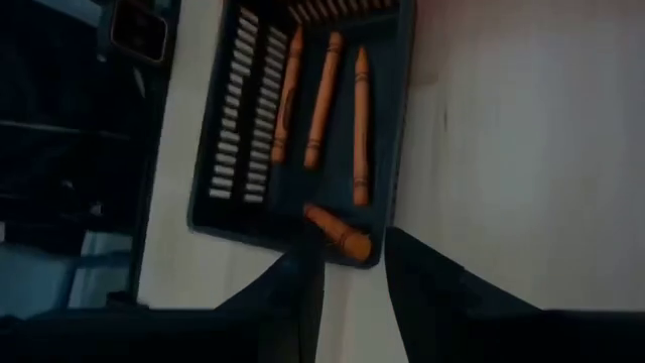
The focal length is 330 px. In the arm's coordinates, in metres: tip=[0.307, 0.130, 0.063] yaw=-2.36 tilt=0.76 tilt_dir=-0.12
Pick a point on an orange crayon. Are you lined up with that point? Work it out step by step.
Orange crayon: pixel (340, 232)
Going straight down, the gripper lands at: (416, 244)
Offset right in the image ≈ -0.023 m
Offset up in the image ≈ 0.005 m
Image right, in the arm's axes = (cos(yaw), sin(yaw)) = (cos(-2.36), sin(-2.36)) = (-0.710, -0.704)
Image up, in the arm's axes = (-sin(yaw), cos(yaw)) = (0.704, -0.710)
Move = offset right * image right + offset up * image up = -0.023 * (-0.710, -0.704) + 0.005 * (0.704, -0.710) = (0.020, 0.013) m
Goal = tip + move = (0.307, 0.130) + (0.020, 0.013) = (0.327, 0.143) m
Length of the move = sqrt(0.020^2 + 0.013^2) = 0.024 m
Lined up (within 0.02 m)? 0.024 >= 0.02, so no
